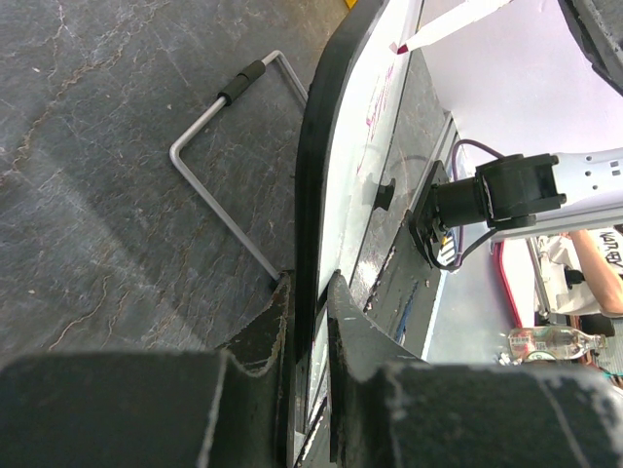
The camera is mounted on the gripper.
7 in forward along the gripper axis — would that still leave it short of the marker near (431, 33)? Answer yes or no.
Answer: no
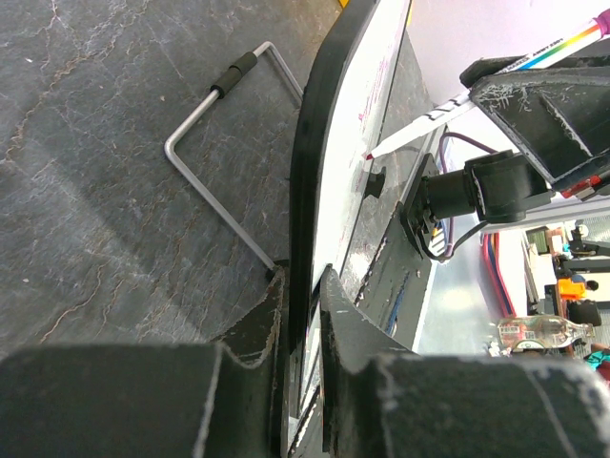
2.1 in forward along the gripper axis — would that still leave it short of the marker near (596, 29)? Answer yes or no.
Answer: yes
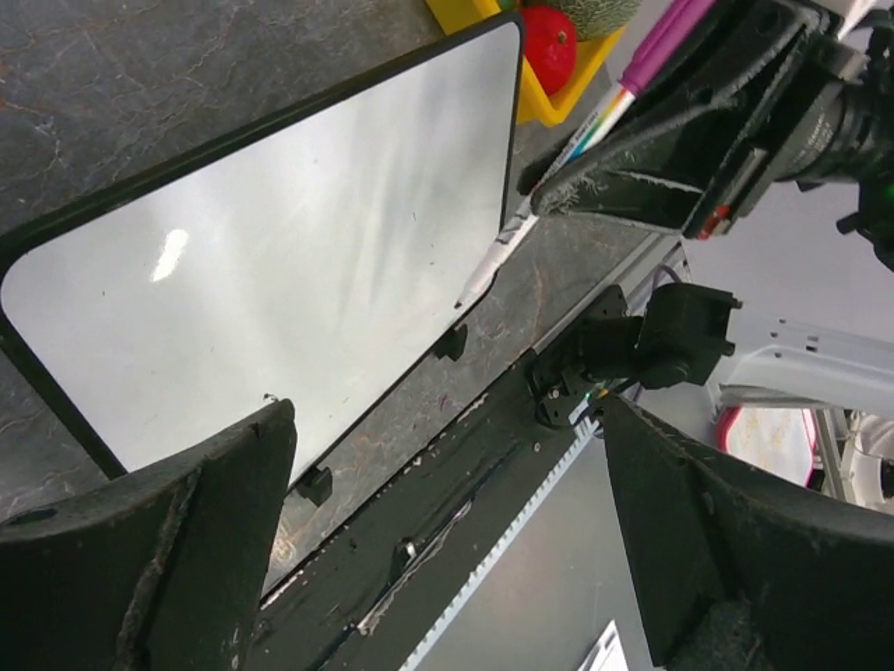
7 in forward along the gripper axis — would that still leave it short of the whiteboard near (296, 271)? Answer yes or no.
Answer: no
